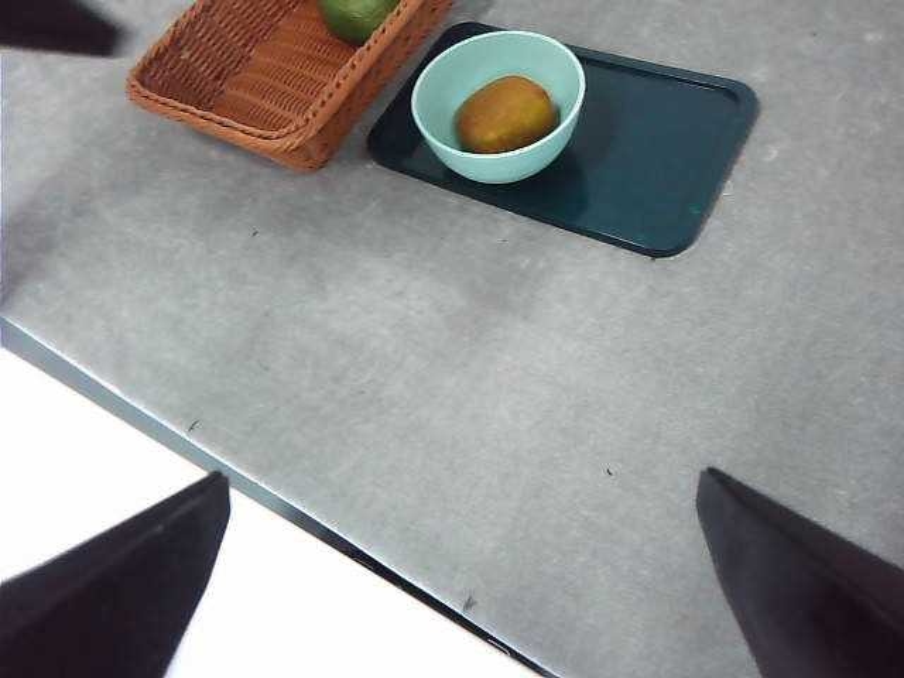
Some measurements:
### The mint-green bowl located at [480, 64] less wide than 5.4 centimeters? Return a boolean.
False

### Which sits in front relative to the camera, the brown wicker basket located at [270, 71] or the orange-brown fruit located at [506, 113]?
The orange-brown fruit

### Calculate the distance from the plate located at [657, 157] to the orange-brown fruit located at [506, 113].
11.4 centimeters

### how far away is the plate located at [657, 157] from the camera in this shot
46.2 centimeters

